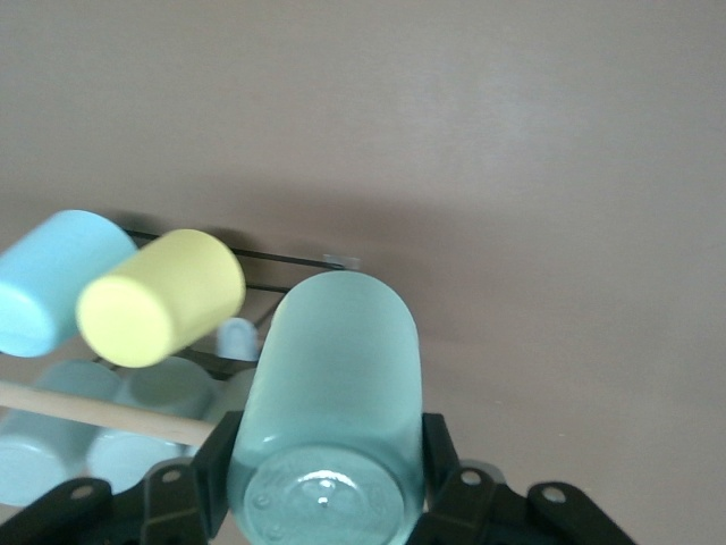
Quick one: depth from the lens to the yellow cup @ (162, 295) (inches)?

9.9 in.

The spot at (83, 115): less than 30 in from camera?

Yes.

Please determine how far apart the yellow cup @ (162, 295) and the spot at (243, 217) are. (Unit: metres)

0.153 m.

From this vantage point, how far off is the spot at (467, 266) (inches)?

15.0 in.

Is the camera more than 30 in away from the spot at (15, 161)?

No.

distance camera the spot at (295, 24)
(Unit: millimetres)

345 mm.

